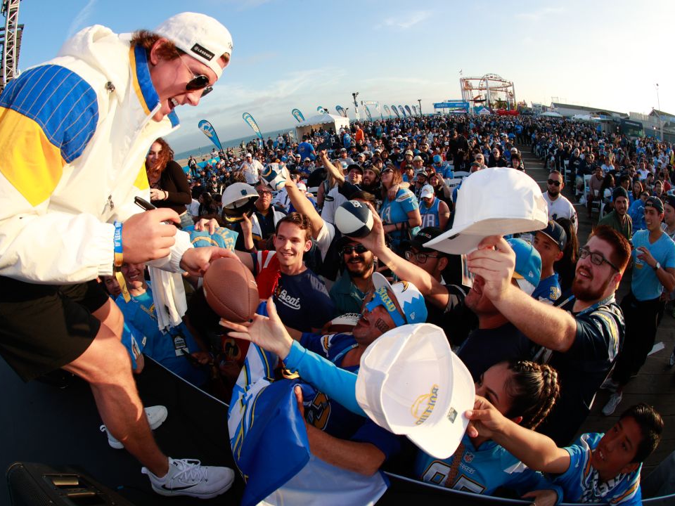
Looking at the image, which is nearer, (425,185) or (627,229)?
(627,229)

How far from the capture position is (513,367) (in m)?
1.67

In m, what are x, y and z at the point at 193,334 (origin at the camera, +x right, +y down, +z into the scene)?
(-1.02, 0.58, 3.05)

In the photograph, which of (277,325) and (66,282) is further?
(277,325)

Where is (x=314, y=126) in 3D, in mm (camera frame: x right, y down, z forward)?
(-1360, -7379, 25528)

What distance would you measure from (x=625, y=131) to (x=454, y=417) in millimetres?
13545

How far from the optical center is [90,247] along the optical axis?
1.22 metres

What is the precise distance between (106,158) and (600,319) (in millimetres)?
2174

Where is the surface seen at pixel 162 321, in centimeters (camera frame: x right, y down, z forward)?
(-82, 32, 202)

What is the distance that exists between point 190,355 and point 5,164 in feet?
6.50

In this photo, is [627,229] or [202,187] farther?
[202,187]

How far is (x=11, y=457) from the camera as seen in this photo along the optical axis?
2.03 meters

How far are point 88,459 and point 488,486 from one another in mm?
1797

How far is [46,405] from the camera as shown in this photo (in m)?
2.40

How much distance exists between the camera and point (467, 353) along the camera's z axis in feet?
7.15

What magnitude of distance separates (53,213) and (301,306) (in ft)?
5.87

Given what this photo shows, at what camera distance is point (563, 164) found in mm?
11680

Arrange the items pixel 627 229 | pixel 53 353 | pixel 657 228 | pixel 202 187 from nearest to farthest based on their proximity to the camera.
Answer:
pixel 53 353 → pixel 657 228 → pixel 627 229 → pixel 202 187

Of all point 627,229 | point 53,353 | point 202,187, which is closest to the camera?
point 53,353

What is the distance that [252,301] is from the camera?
1.92 metres

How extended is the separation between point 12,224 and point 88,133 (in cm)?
35

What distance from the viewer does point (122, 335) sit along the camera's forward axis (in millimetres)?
2402

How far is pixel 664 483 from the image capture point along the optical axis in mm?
1848
